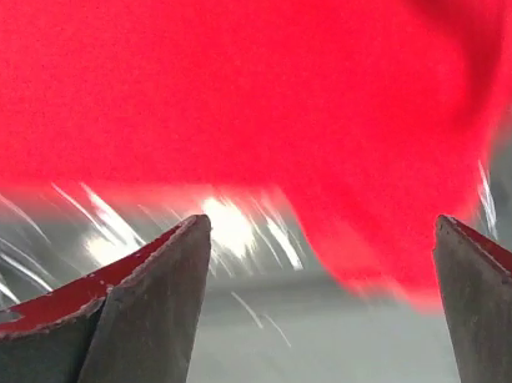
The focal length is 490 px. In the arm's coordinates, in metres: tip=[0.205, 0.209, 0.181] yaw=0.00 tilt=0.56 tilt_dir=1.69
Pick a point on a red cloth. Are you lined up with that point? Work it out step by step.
Red cloth: at (319, 29)
Going straight down, the gripper lands at: (344, 112)
Gap right in the image ≈ -0.014 m
Gap up in the image ≈ 0.050 m
Image right, in the arm's axes = (cos(yaw), sin(yaw)) = (cos(0.00), sin(0.00)) = (1.000, 0.000)
Image up, in the arm's axes = (-sin(yaw), cos(yaw)) = (0.000, 1.000)
Move = gap right · image right + gap up · image up = -0.014 · (1.000, 0.000) + 0.050 · (0.000, 1.000) = (-0.014, 0.050) m
Target = tip + move = (0.205, 0.209) + (-0.014, 0.050) = (0.191, 0.259) m
Length of the move = √((-0.014)² + 0.050²) = 0.052 m
Lined up (within 0.02 m)? 0.052 ≥ 0.02, so no
